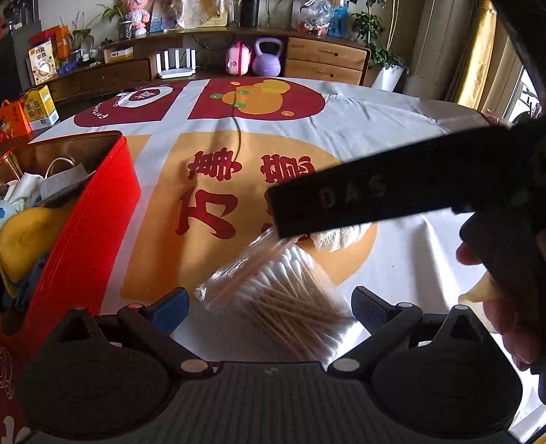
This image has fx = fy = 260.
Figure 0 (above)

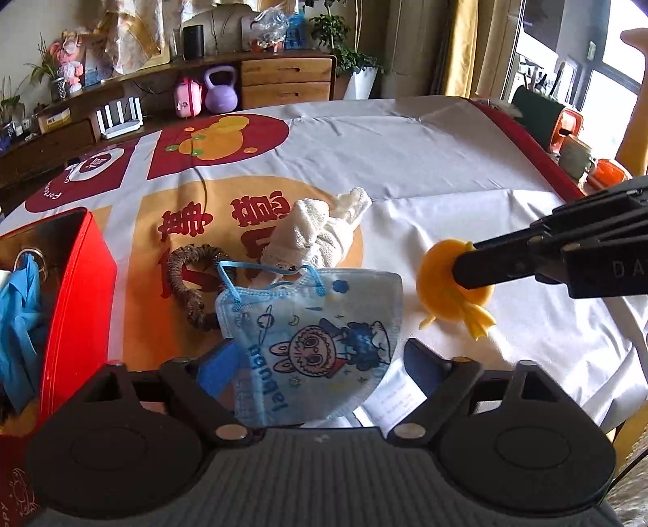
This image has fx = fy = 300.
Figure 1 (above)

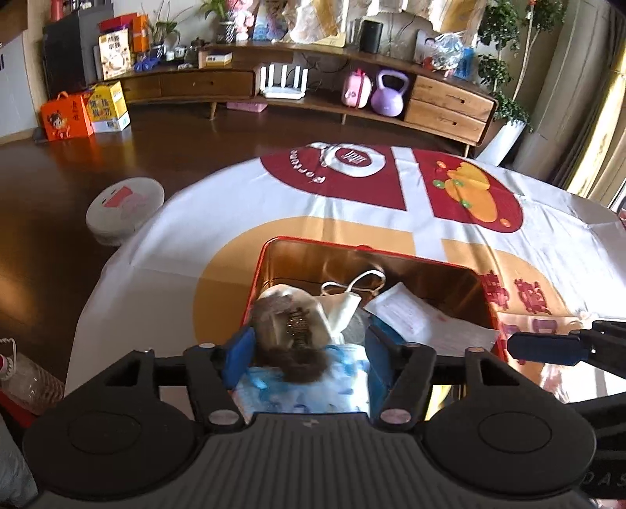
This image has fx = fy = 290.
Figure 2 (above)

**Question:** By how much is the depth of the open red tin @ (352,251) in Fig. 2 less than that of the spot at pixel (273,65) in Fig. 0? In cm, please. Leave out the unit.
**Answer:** 115

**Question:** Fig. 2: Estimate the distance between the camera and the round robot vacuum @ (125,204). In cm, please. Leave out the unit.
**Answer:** 76

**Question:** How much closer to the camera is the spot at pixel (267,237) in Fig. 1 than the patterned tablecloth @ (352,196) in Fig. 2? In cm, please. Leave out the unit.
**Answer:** 11

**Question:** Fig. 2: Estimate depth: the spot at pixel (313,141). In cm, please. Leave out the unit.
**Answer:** 148

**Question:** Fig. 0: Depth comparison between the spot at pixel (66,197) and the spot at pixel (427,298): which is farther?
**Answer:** spot at pixel (427,298)

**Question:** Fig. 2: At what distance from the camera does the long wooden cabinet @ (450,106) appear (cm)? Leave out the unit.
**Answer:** 134

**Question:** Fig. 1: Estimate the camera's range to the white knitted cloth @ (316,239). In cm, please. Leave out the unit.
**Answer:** 21

